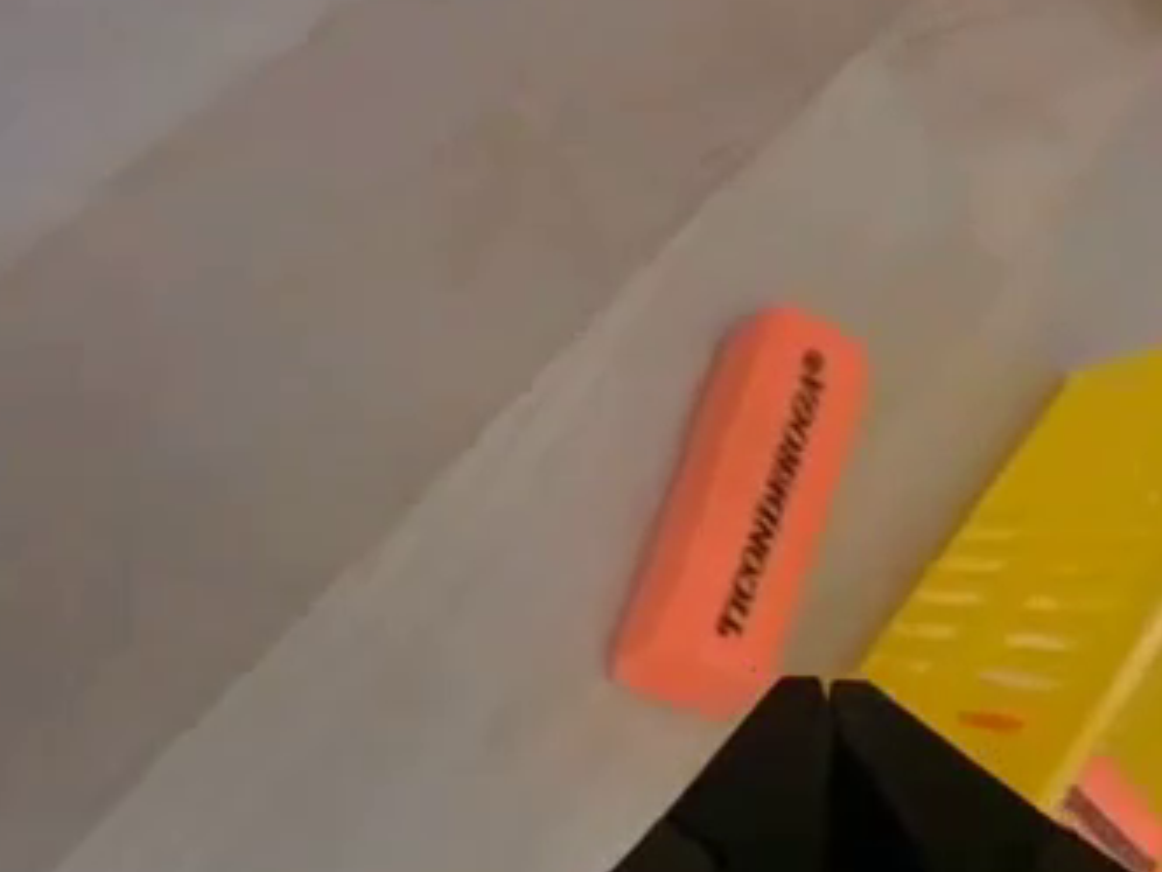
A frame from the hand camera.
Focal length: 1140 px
1. Planning a pinch grasp on the orange stick: how wide is it? In cm, please.
2.3cm.
2. How long is the orange stick, as best you can tell? In cm, please.
5.9cm.
3. For this image, determine the depth of the orange stick. In cm, please.
16.1cm.
